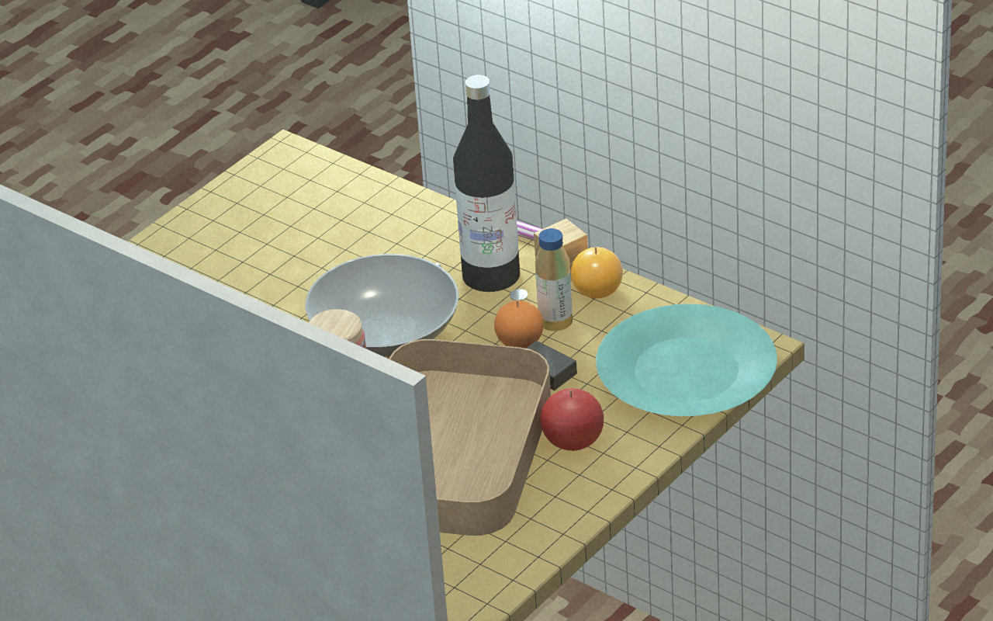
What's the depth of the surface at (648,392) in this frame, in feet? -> 12.7 ft
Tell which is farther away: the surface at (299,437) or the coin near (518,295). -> the coin near (518,295)
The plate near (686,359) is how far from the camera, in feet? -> 12.9 ft
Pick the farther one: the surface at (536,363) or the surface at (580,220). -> the surface at (580,220)
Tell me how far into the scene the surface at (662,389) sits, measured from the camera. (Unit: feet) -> 12.7 ft
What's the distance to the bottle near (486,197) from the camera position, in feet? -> 13.1 ft
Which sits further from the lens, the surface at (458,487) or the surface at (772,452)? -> the surface at (772,452)
